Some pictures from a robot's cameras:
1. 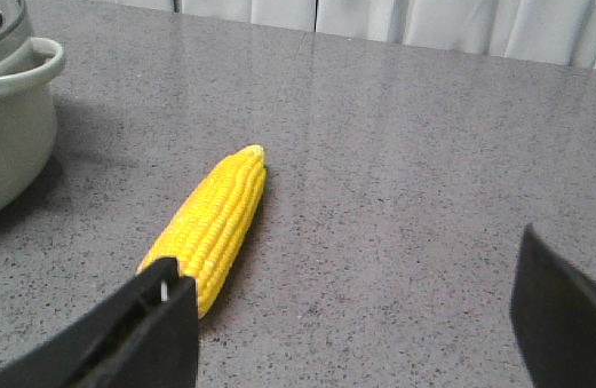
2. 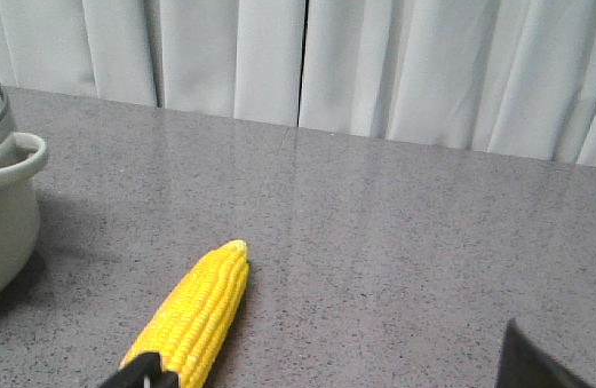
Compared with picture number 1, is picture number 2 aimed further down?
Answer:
no
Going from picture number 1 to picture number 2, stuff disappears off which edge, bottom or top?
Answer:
bottom
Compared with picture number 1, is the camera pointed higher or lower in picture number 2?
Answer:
higher
